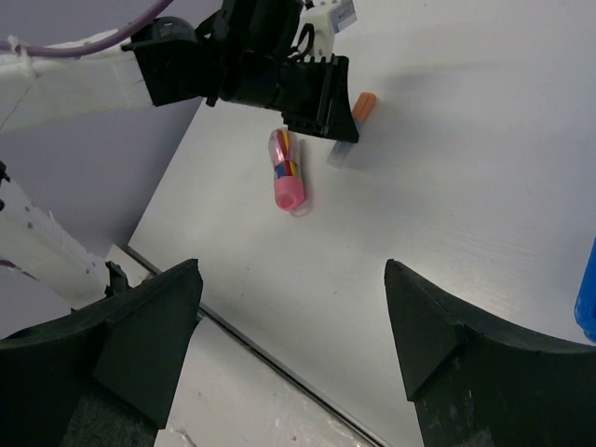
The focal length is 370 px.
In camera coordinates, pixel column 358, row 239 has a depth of 45.4 cm.
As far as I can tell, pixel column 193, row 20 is 84.1 cm from the camera.
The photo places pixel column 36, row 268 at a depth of 42.9 cm.
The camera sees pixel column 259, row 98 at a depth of 38.9 cm.
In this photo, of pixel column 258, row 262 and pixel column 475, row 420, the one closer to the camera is pixel column 475, row 420.
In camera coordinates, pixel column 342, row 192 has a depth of 49.6 cm.
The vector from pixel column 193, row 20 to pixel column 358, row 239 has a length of 70.5 cm.
